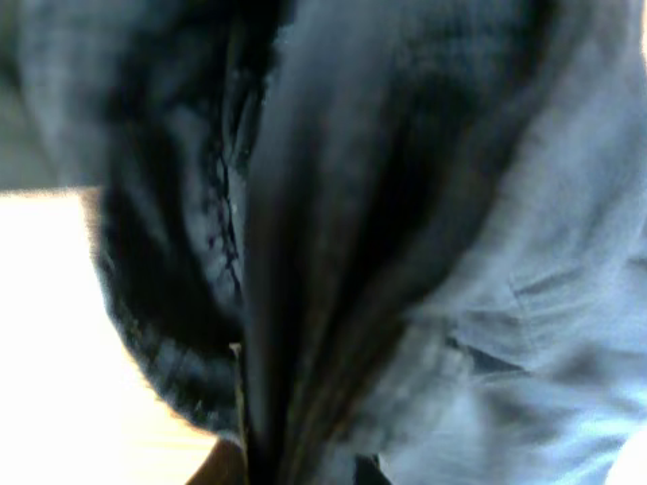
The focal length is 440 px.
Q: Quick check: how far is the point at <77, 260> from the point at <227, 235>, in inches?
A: around 2.7 in
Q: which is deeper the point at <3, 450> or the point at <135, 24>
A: the point at <3, 450>
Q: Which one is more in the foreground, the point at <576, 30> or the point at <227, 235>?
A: the point at <227, 235>
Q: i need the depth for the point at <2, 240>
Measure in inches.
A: around 6.6 in
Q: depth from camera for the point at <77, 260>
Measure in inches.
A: around 7.1 in
